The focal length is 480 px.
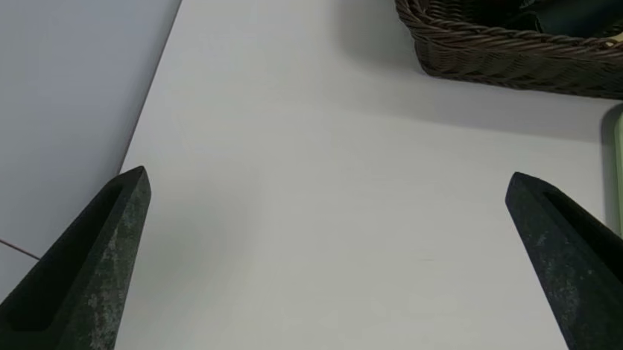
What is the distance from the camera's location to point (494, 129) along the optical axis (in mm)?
440

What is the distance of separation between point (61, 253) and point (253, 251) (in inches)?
12.25

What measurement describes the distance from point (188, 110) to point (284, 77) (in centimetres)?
9.8

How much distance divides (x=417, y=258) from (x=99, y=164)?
0.285 meters

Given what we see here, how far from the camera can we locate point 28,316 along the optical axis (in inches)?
2.97

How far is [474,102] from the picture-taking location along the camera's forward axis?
0.453 meters

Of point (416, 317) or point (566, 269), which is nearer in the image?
point (566, 269)

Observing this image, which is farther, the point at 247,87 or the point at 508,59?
the point at 247,87

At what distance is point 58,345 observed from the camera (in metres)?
0.068

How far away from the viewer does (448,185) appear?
1.369 feet

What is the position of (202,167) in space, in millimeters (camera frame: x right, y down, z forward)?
(-99, -6, 430)

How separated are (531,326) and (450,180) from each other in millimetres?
132

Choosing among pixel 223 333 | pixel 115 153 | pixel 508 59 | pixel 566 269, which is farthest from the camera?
pixel 115 153

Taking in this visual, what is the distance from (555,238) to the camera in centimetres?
10.3

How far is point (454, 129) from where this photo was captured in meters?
0.441

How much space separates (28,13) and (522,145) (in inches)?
15.63

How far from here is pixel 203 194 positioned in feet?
1.374

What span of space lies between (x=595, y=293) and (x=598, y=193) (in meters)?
0.374

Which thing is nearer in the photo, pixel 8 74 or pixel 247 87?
pixel 8 74

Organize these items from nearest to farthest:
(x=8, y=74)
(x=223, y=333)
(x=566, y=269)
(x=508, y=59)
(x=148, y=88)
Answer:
(x=566, y=269)
(x=8, y=74)
(x=223, y=333)
(x=508, y=59)
(x=148, y=88)

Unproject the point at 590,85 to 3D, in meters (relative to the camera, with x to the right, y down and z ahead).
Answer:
(0.239, -0.076, 0.425)

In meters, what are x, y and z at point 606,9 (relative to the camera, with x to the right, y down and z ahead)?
(0.247, -0.139, 0.420)

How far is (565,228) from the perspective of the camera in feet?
0.332
